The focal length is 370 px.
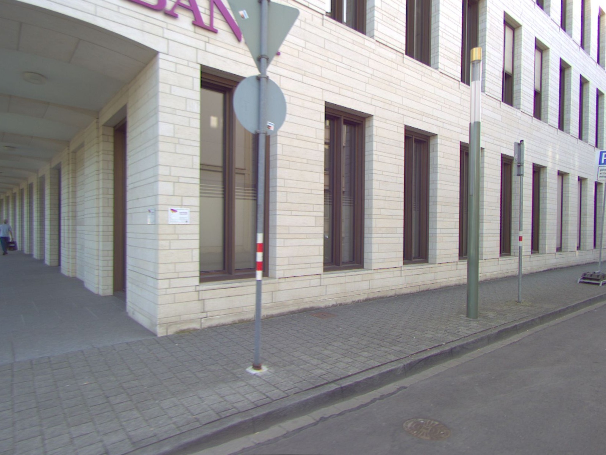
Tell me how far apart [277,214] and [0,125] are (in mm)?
7925

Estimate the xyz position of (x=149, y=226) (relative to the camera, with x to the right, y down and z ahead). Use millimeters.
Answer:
(-2083, -5, 4997)

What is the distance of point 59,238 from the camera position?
11280mm

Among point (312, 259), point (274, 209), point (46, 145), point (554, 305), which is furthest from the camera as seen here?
point (46, 145)

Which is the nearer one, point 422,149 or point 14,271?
point 422,149

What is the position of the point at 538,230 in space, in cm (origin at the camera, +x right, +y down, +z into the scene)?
(861, 10, 1393)

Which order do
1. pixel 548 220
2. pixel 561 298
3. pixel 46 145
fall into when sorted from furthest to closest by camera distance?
pixel 548 220 → pixel 46 145 → pixel 561 298

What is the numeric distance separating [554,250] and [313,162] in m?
12.6

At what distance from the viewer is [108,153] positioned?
7686 mm

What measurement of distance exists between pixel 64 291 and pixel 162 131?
517 centimetres

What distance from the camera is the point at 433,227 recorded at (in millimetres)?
9208

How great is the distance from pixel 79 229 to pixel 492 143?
38.9ft

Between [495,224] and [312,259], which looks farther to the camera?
[495,224]

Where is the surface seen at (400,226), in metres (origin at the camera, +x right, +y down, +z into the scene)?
(2.27, -0.01, 8.75)

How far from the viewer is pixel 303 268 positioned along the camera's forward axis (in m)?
6.49

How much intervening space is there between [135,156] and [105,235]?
117 inches

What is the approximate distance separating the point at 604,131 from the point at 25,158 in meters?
25.8

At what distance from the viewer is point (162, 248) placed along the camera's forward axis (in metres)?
4.90

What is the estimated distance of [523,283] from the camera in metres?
10.2

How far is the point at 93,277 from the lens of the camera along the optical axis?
777 centimetres

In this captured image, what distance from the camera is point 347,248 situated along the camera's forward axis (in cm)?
795

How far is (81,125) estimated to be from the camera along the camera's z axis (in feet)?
27.9

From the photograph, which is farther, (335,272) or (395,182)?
(395,182)
